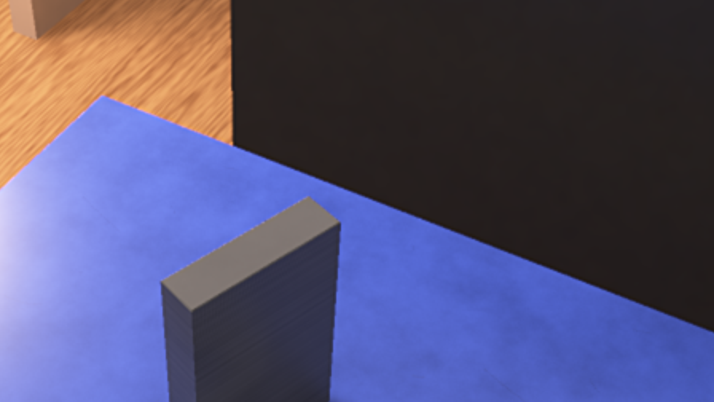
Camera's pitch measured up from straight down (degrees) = 46
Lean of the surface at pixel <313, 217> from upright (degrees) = 90
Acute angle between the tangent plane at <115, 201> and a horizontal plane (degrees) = 0
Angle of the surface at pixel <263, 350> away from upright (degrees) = 0
